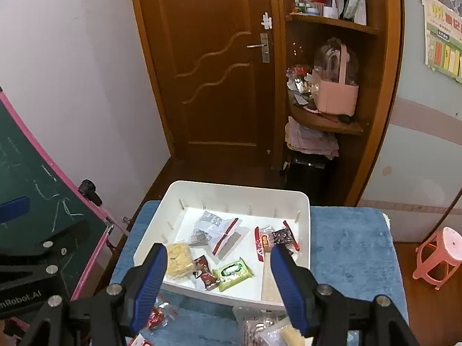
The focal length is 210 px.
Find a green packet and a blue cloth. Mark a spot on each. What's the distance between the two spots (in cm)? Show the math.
Green packet: at (234, 273), depth ≈ 39.9 cm
Blue cloth: at (351, 258), depth ≈ 38.8 cm
Gap in the image plane ≈ 26.2 cm
Depth gap = 39.9 − 38.8 = 1.1 cm
Distance = √(gap in the image plane² + depth gap²) = √(26.2² + 1.1²) = 26.2 cm
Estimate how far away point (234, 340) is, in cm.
31.6
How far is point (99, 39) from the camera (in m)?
0.78
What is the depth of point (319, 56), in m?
0.74
